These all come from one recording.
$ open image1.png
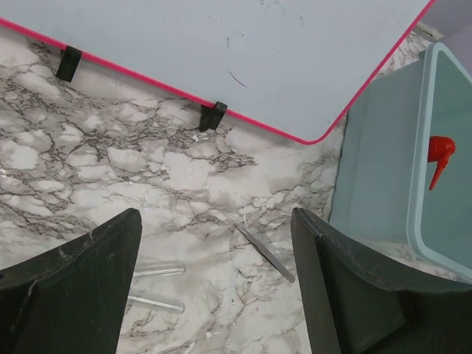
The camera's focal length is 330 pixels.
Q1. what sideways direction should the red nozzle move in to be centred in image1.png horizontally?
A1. Left.

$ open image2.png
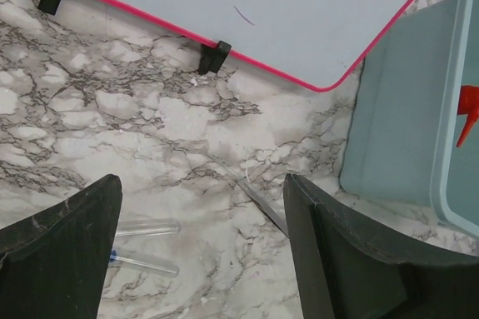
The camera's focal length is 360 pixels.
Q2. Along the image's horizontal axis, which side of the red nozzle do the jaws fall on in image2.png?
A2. Left.

